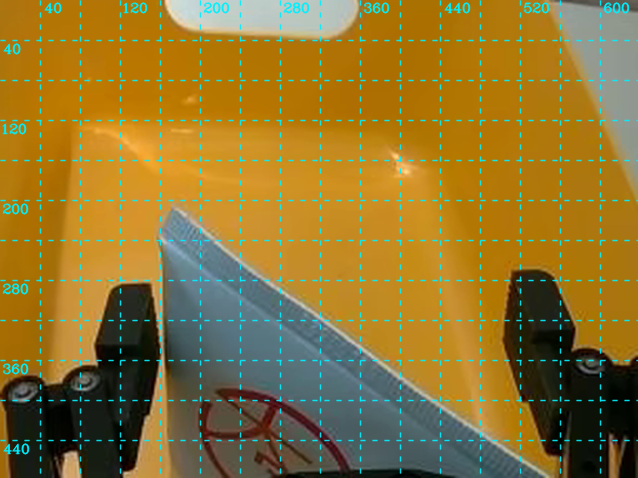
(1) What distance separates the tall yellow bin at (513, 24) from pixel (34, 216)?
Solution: Roughly 0.199 metres.
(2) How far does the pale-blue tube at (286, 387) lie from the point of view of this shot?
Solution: About 0.159 metres.
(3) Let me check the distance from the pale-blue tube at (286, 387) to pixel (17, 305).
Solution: Estimated: 0.147 metres.
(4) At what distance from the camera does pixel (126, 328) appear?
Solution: 0.162 metres.
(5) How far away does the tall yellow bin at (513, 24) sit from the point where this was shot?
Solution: That's 0.322 metres.
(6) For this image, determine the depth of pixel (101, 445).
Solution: It's about 0.142 metres away.
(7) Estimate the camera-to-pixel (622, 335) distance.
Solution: Maybe 0.254 metres.
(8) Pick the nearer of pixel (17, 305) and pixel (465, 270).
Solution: That would be pixel (17, 305).
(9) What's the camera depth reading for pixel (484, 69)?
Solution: It's roughly 0.344 metres from the lens.
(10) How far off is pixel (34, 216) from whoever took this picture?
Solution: About 0.301 metres.
